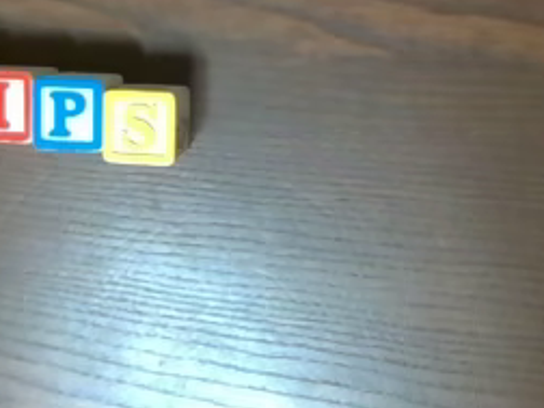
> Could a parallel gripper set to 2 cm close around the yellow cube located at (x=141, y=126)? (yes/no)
no
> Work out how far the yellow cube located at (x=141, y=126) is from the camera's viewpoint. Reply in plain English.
From the viewpoint of this photo, the yellow cube located at (x=141, y=126) is 11.2 in away.
